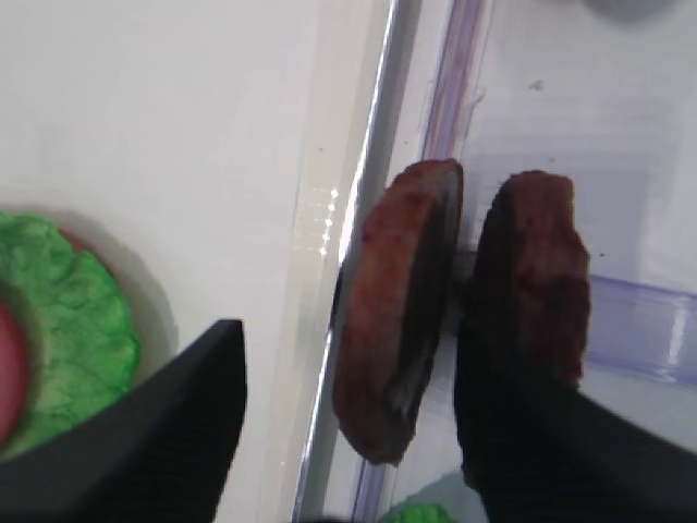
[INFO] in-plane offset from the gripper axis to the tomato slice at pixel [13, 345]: 0.122 metres to the left, then 0.038 metres down
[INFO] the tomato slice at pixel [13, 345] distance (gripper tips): 0.143 metres
